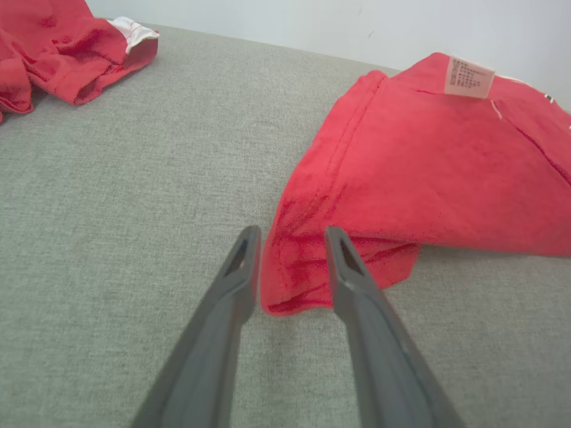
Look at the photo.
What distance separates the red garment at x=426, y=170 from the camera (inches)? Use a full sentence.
The distance from the camera to the red garment at x=426, y=170 is 6.2 inches.

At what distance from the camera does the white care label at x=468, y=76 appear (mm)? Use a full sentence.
The white care label at x=468, y=76 appears at a camera distance of 173 millimetres.

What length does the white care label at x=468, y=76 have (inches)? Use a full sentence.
End to end, the white care label at x=468, y=76 spans about 1.1 inches.

